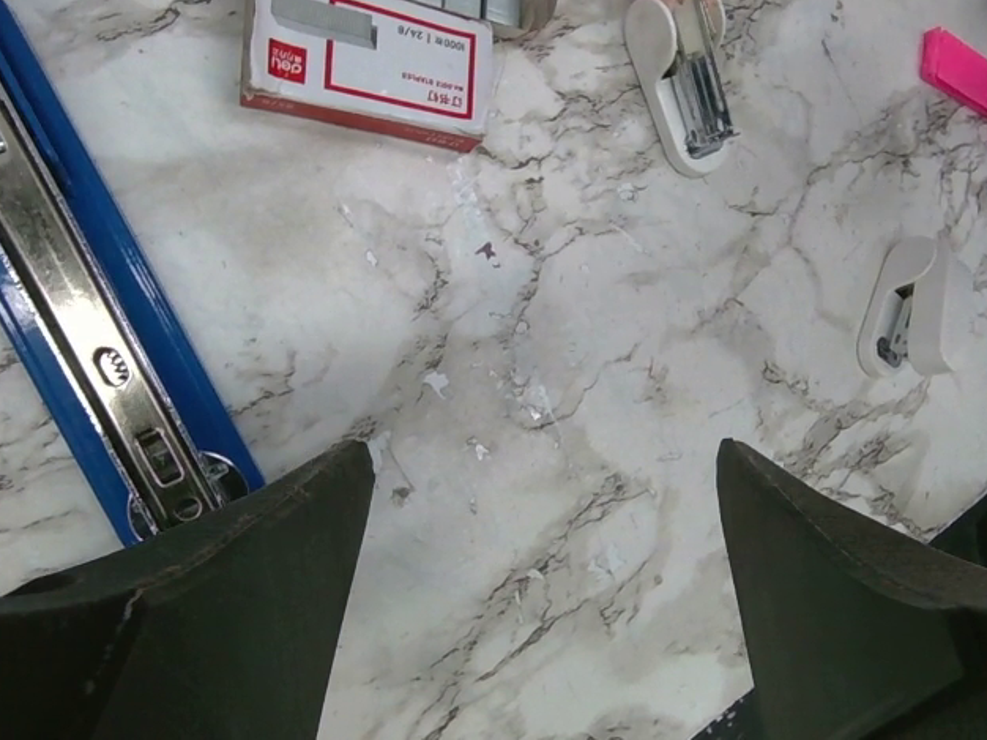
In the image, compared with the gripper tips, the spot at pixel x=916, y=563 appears lower.
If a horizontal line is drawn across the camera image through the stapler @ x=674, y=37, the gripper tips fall below it.
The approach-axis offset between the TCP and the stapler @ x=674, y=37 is 16.0 centimetres.
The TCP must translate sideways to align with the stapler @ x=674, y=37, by 4.3 centimetres to the right.
